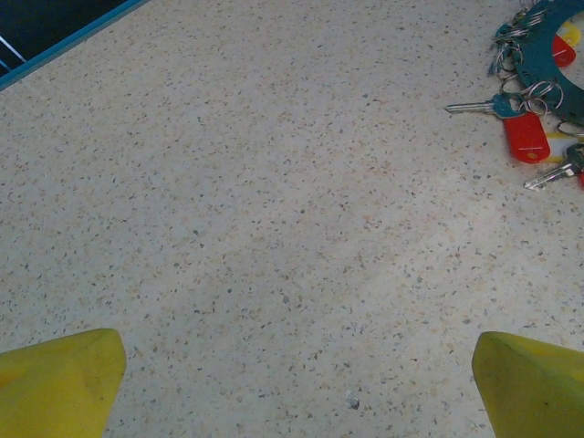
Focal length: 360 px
Give the two-axis move, ignoring depth, that centers the gripper on the red tag at (524,130). Report lengths in centimeters. Use signs: + is right and up.
Answer:
15.4, 1.8
What's the left-right separation from the fingertips to the key at (572,166)? Report lengths in centimeters. Count right as positive.
Answer:
18.0
How far forward is the red tag at (524,130), measured from the fingertips along where the gripper points? Report lengths in centimeters.
Answer:
17.6
If the end effector travels 8 centimetres straight along where it's pointed, does it stop short of the key at (572,166)?
Answer:
yes
